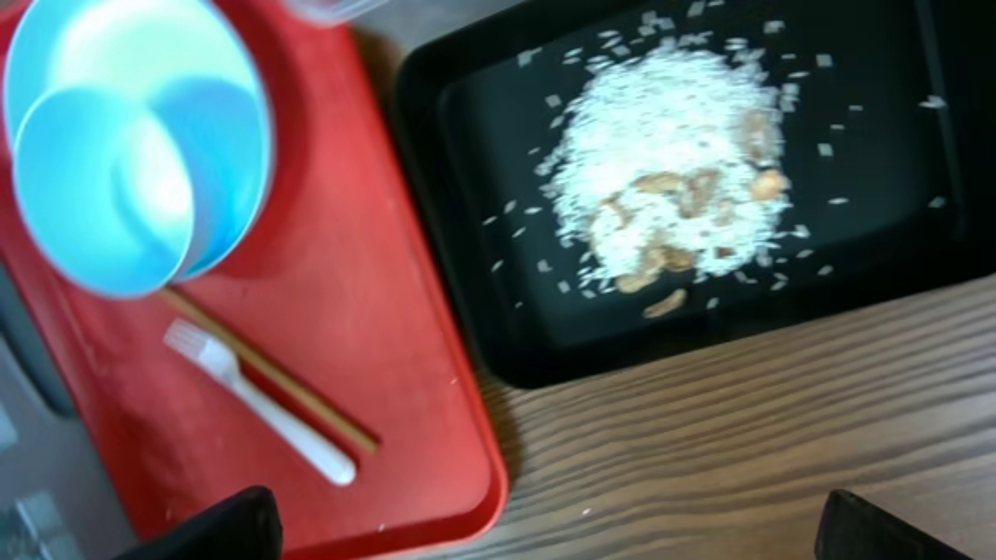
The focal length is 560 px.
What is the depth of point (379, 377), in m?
0.364
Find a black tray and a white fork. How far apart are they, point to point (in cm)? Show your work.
Black tray: at (917, 50), depth ≈ 27.0 cm
White fork: at (201, 348), depth ≈ 38.0 cm
Gap across the image ≈ 44.3 cm
Depth gap = 38.0 − 27.0 = 11.0 cm
Straight-line distance = √(gap across the image² + depth gap²) = √(44.3² + 11.0²) = 45.6 cm
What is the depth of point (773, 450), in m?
0.329
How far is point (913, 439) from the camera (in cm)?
31.3
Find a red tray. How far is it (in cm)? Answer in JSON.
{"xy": [324, 291], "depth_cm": 35.8}
